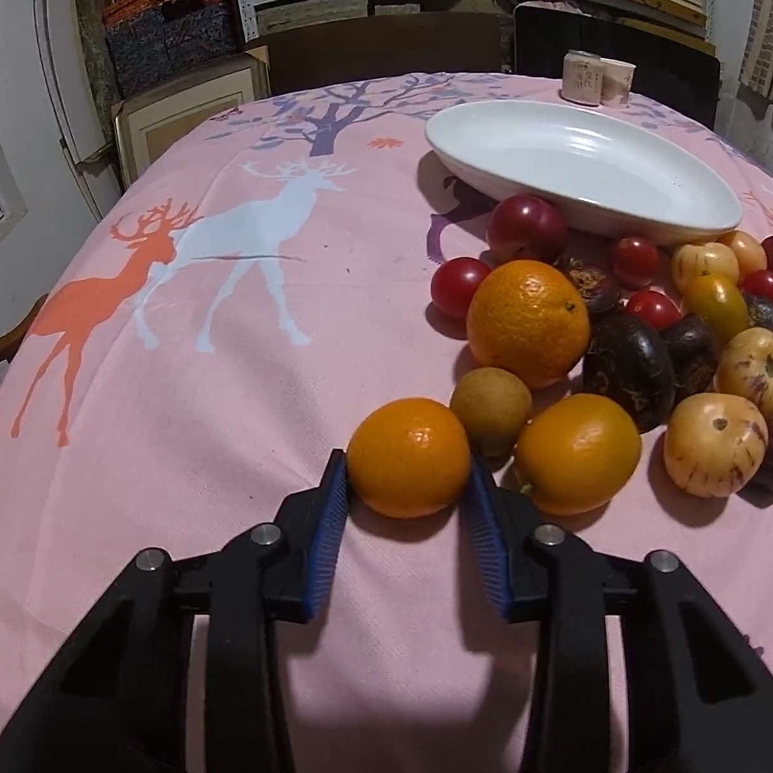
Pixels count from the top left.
The photo places the small orange at 410,458 at a depth of 4.0 inches.
The photo places the white plate at 618,179 at a depth of 10.2 inches.
The photo places the larger orange at 526,323 at a depth of 4.8 inches.
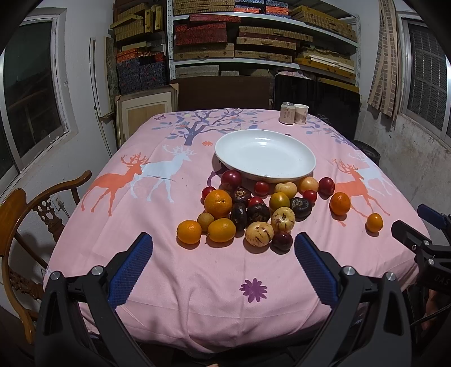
The photo places the small orange at 340,203 at a depth of 10.6 inches.
The photo places the larger orange at 218,201 at a depth of 10.7 inches.
The photo places the white plate at 271,157 at a depth of 17.3 inches.
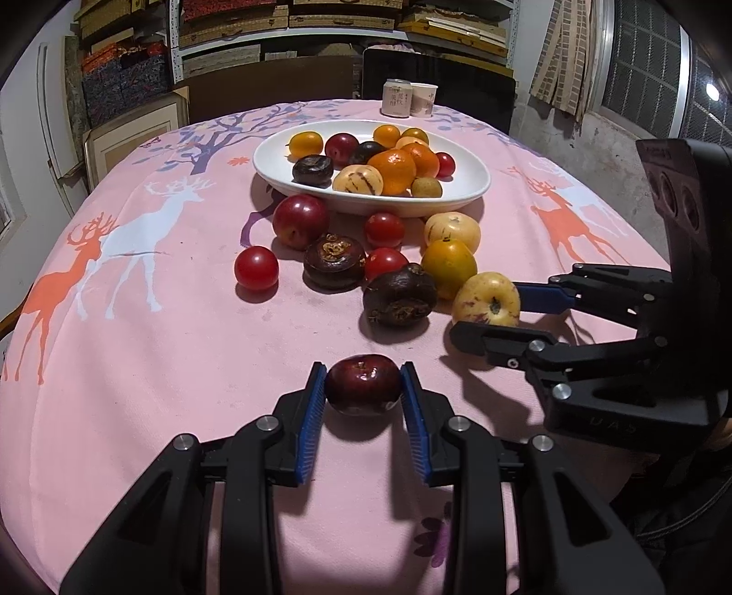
The photo places the dark oval fruit at 362,385 at a depth of 4.0 inches.
The photo places the white plate at 471,180 at a depth of 10.8 inches.
